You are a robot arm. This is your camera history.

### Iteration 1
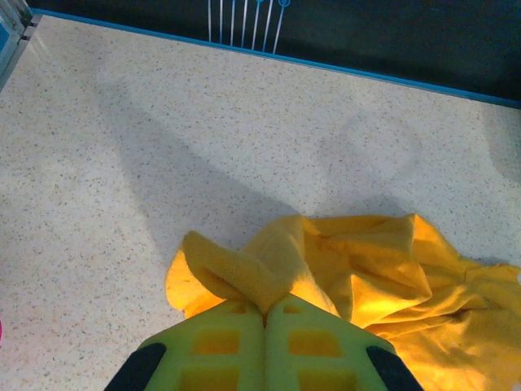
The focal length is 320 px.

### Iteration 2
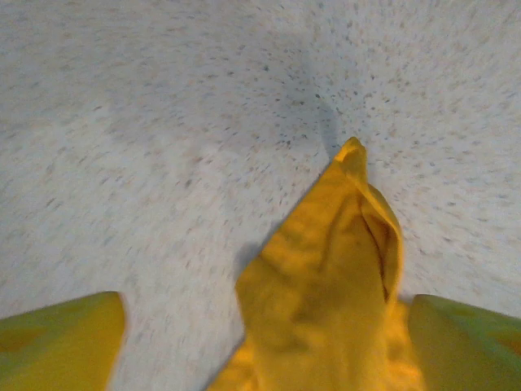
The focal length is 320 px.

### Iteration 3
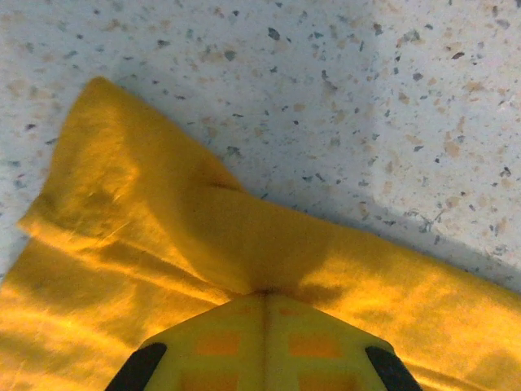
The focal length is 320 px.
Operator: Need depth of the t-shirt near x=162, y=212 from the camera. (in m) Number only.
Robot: 0.086
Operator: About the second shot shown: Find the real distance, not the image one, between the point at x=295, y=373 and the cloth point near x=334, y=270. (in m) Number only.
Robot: 0.064
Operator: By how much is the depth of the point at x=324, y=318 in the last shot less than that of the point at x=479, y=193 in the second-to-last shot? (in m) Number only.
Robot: 0.148
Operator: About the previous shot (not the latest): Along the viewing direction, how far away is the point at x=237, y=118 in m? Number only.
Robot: 0.235
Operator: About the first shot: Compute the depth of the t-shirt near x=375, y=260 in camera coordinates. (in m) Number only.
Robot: 0.350
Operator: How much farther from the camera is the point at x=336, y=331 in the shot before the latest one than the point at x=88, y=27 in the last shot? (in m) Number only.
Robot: 0.100
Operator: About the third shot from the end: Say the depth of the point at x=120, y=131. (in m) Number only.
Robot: 0.445
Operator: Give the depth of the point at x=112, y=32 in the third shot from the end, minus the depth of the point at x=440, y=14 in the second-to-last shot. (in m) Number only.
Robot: 0.259
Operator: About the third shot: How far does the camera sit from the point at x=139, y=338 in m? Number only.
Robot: 0.097
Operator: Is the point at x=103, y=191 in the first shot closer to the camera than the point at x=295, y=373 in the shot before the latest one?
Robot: no
